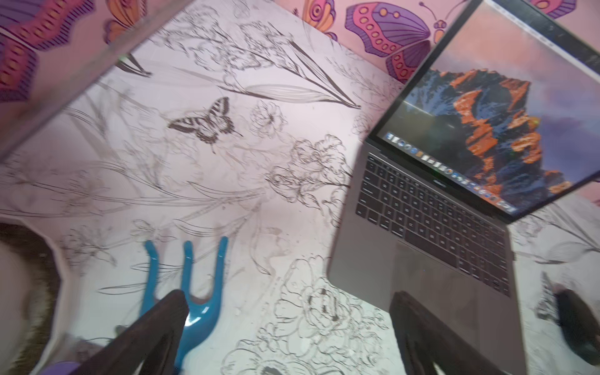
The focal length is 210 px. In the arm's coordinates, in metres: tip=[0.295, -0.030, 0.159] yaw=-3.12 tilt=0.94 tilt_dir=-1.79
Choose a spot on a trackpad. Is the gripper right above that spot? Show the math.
Trackpad: at (440, 288)
Where the gripper would land: (246, 294)
Error right in the picture ≈ 0.264 m
Error up in the picture ≈ 0.004 m
Picture right, in the arm's axes = (cos(yaw), sin(yaw)) = (cos(-3.12), sin(-3.12)) = (-1.000, -0.022)
Picture up, in the arm's axes = (-sin(yaw), cos(yaw)) = (0.022, -1.000)
Move = error right × picture right + error up × picture up = 0.264 × (-1.000, -0.022) + 0.004 × (0.022, -1.000) = (-0.264, -0.010) m
New position = tip + move = (0.295, -0.030) + (-0.264, -0.010) = (0.031, -0.040) m
Length of the move = √((-0.264)² + (-0.010)²) = 0.264 m
Lined up (within 0.02 m)? 0.264 ≥ 0.02, so no
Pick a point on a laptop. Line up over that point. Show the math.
Laptop: at (482, 143)
Where the gripper would land: (246, 294)
Error right in the picture ≈ 0.314 m
Error up in the picture ≈ 0.184 m
Picture right, in the arm's axes = (cos(yaw), sin(yaw)) = (cos(-3.12), sin(-3.12)) = (-1.000, -0.022)
Picture up, in the arm's axes = (-sin(yaw), cos(yaw)) = (0.022, -1.000)
Move = error right × picture right + error up × picture up = 0.314 × (-1.000, -0.022) + 0.184 × (0.022, -1.000) = (-0.310, -0.191) m
New position = tip + move = (0.295, -0.030) + (-0.310, -0.191) = (-0.015, -0.221) m
Length of the move = √((-0.310)² + (-0.191)²) = 0.364 m
Already lined up (within 0.02 m)? 0.364 ≥ 0.02, so no
